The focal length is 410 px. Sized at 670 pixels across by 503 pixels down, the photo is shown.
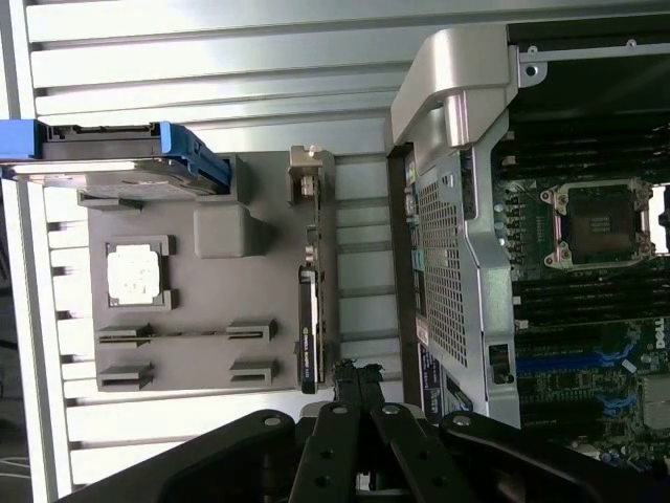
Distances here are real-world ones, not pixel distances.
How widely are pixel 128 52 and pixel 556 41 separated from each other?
34.6 cm

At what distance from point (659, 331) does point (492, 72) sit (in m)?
0.305

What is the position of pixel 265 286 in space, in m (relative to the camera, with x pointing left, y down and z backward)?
(0.061, 0.027, -0.367)

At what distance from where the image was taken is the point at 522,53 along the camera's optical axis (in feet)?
0.662

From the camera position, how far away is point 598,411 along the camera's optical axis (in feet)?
1.178

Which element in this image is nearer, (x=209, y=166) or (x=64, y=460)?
(x=209, y=166)

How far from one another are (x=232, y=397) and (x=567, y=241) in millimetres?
326

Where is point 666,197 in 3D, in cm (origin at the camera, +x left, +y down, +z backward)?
(-28.1, -5.0, -34.4)

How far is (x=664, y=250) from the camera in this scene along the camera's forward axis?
34.5cm

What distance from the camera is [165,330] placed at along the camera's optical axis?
1.196 feet

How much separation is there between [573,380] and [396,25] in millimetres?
352

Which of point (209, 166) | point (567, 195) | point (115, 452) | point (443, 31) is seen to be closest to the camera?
point (443, 31)

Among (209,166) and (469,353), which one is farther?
(209,166)

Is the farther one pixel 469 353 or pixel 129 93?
pixel 129 93

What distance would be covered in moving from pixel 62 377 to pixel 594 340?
477 mm

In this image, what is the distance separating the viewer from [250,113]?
36.8 centimetres

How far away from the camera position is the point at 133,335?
1.114 feet

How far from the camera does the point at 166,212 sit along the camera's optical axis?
0.362 metres

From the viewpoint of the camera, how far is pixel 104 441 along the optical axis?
0.376m

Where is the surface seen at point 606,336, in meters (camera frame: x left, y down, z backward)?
(-0.238, 0.070, -0.356)

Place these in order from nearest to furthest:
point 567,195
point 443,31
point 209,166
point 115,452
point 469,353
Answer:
1. point 443,31
2. point 469,353
3. point 209,166
4. point 567,195
5. point 115,452

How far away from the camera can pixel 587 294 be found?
35.4cm

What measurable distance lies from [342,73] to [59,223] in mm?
290
